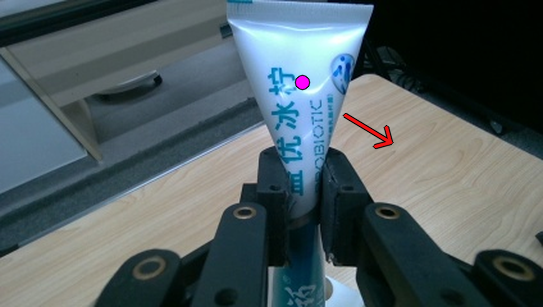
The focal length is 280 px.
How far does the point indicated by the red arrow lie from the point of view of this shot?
435 mm
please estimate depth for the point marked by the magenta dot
83 mm
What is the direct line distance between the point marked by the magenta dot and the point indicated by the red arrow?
394 mm
